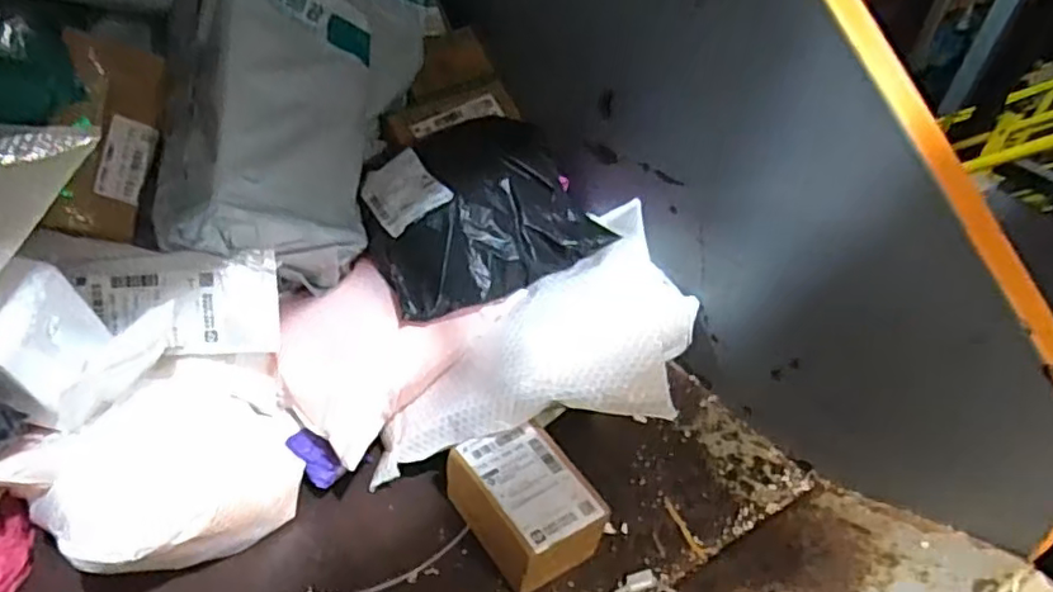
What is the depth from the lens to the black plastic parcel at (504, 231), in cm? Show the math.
Edge pixels: (370, 260), (562, 172)
Real size across the view ≈ 22.6 cm
Size in the image = √((562 - 370)² + (260 - 172)²) = 211 px
Focal length ≈ 710 px
Distance from the camera = focal length × real size / size in the image = 710 × 22.6 / 211 = 76.0 cm
